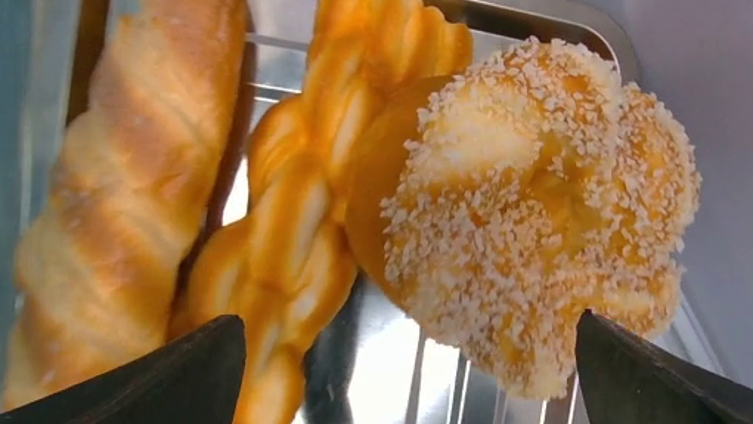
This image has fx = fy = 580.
**From the camera's view, would pushing the long loaf on its left side make it slide toward the sesame bun?
A. no B. yes**
B

**If the arms must not cross, with one working from the image's left and the other from its right, which object goes to the right arm, the long loaf or the sesame bun?
A. the long loaf B. the sesame bun**
B

